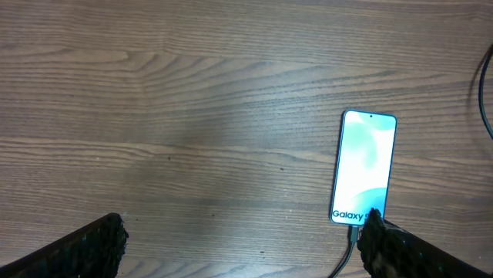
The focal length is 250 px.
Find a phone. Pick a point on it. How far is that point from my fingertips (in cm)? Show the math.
Where the fingertips would meet: at (244, 228), depth ≈ 9.5 cm
Phone: at (362, 178), depth ≈ 34.7 cm
Forward = object depth - fingertip depth = 34.7 - 9.5 = 25.2 cm
Right of the fingertips ≈ 16.1 cm
Down from the fingertips ≈ 2.1 cm
Distance = √(forward² + right² + down²) = √(25.2² + 16.1² + 2.1²) = 30.0 cm
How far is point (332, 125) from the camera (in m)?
0.351
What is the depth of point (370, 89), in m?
0.352
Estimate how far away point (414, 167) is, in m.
0.357
